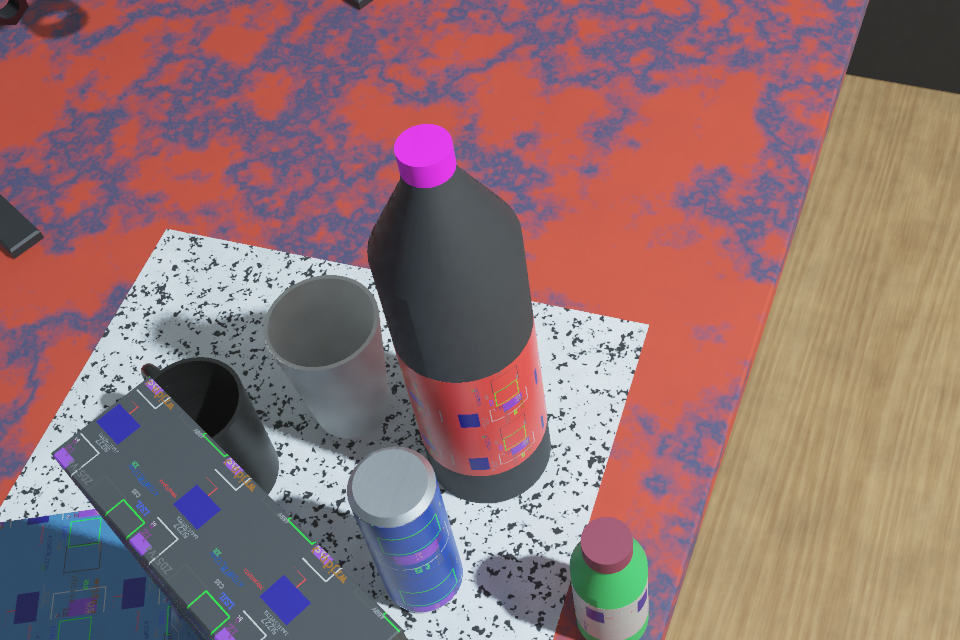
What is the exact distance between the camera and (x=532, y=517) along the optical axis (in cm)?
84.2

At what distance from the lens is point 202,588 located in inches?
19.78

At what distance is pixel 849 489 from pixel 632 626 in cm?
91.1

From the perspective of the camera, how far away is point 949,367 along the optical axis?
1673mm

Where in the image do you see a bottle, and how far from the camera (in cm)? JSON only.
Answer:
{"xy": [461, 322], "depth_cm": 67.9}

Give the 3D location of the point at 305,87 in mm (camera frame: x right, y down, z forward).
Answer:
(-159, -212, 1121)

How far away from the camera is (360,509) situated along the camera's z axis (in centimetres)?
71.0

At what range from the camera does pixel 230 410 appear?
0.884 meters

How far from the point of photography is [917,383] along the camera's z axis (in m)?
1.665

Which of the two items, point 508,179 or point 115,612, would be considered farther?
point 508,179

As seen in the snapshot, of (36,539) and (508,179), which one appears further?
(508,179)

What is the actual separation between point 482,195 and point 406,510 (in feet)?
0.613

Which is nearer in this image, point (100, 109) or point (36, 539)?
point (36, 539)

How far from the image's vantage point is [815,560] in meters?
1.535

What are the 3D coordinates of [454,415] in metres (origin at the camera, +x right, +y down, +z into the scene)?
(-0.016, 0.059, 0.759)

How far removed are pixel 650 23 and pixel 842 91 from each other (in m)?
0.982

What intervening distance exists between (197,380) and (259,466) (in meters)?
0.073

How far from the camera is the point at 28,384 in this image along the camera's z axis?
96.0cm
